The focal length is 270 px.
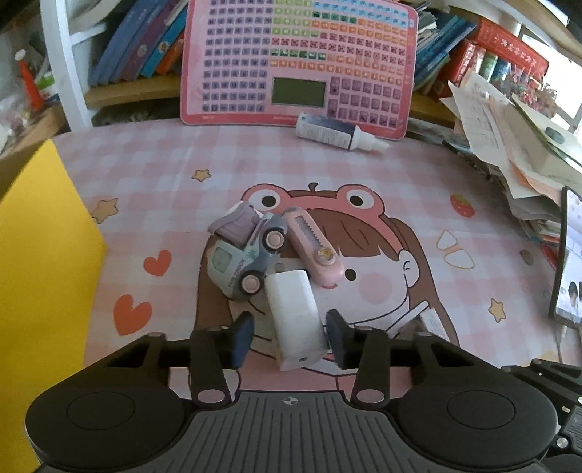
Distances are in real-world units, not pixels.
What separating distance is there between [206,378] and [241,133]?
31.1 cm

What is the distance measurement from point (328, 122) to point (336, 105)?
48 millimetres

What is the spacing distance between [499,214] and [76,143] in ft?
2.065

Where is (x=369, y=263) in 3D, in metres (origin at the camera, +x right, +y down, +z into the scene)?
(0.065, 0.011, 0.220)

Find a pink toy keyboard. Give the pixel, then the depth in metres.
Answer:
(298,61), 0.286 metres

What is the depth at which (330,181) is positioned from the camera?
0.276 m

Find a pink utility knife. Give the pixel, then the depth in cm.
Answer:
[314,247], 20.5 cm

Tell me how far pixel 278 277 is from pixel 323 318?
0.056 m

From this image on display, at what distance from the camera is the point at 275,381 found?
160 millimetres

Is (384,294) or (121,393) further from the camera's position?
(384,294)

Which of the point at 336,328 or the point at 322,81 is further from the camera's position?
the point at 322,81

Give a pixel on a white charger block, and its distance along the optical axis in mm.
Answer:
(297, 320), 142 mm

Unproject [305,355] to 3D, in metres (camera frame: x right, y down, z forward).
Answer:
(0.007, 0.056, 0.137)

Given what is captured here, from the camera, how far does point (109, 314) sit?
0.555 ft

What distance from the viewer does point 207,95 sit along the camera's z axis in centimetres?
30.1

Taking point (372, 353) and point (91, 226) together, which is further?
point (91, 226)

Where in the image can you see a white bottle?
(335, 132)

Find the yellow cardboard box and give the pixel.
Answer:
(39,276)

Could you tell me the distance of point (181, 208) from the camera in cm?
23.5

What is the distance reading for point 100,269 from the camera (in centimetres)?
18.6

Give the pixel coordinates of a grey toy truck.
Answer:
(247, 250)

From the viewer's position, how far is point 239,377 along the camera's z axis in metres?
0.159

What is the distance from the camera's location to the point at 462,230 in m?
0.258
